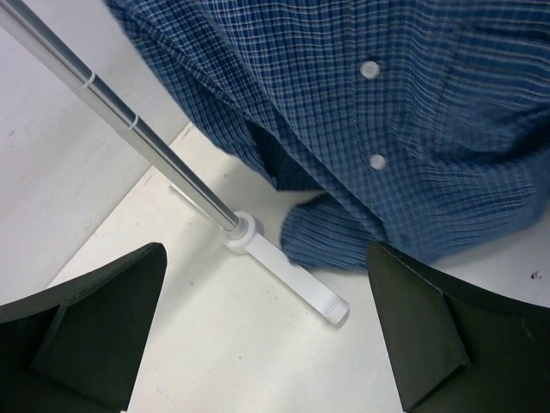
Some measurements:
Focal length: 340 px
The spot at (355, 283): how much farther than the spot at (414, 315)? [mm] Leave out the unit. 311
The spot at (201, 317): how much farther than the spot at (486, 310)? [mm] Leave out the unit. 396
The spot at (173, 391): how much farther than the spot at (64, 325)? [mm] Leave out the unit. 351
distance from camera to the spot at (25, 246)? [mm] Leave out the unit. 547
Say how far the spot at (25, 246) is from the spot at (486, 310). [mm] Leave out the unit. 662
